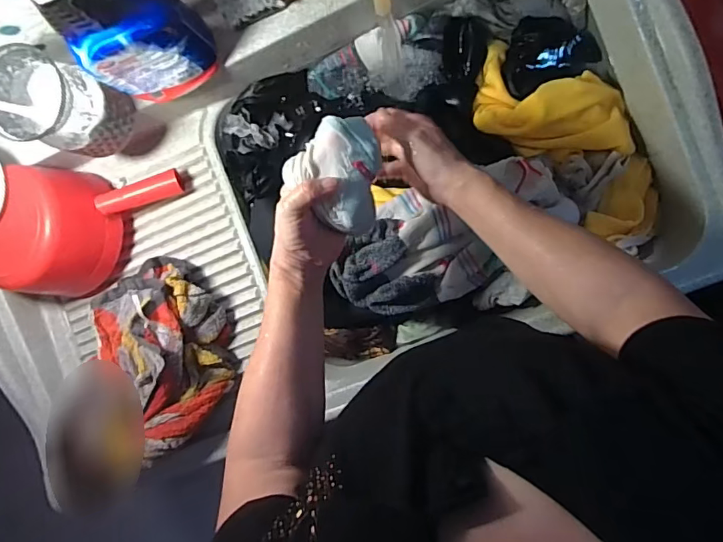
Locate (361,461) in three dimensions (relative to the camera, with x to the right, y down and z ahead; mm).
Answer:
(0, 115, 289)

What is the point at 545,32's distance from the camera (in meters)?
0.602

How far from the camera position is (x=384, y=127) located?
515 mm

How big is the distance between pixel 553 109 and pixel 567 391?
0.451m

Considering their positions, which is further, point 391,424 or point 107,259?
point 107,259

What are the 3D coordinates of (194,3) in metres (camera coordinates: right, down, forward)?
(-0.200, -0.324, 0.587)

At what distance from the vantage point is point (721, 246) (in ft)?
1.697

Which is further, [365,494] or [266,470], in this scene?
[266,470]

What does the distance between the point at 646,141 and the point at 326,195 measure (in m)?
0.433

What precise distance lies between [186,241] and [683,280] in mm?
656

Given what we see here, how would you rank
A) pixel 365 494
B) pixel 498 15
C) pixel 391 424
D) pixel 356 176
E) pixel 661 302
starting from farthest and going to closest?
pixel 498 15 → pixel 356 176 → pixel 661 302 → pixel 391 424 → pixel 365 494

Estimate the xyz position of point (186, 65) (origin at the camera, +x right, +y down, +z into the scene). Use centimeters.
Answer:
(-20.4, -24.1, 57.2)

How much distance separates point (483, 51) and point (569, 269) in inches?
14.77

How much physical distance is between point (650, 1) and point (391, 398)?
0.518 meters

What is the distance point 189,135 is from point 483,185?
0.457m

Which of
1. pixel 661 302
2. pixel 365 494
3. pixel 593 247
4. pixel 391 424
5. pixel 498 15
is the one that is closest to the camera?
pixel 365 494

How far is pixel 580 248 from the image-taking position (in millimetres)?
407

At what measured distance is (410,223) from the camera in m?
0.615

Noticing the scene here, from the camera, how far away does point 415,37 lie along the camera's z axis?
2.150 feet

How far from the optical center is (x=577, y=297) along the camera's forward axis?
408 mm

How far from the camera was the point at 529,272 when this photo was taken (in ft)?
1.481

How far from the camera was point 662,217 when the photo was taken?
60.3 cm

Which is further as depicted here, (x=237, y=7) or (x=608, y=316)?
(x=237, y=7)
